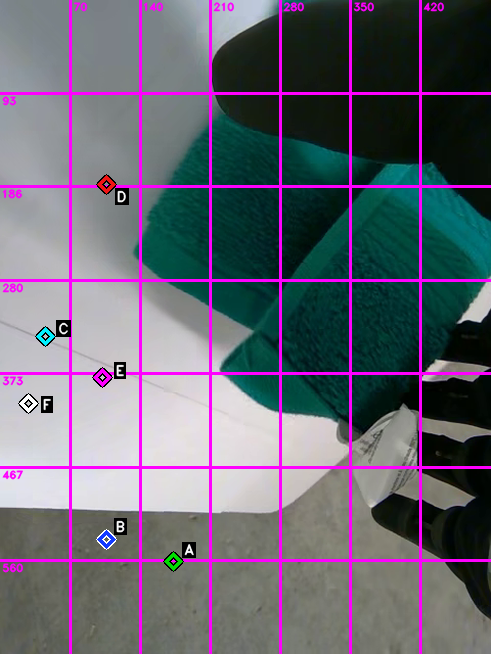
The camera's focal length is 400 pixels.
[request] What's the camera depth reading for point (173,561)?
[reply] 26.2 inches
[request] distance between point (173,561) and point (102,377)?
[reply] 22.3 inches
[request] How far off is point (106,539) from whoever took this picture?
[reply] 29.7 inches
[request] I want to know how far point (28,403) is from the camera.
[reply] 8.6 inches
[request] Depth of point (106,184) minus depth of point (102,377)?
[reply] -2.6 inches
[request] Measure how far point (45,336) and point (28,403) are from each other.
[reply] 1.8 inches
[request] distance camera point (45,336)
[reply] 7.8 inches
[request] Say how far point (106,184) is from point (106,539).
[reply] 30.6 inches
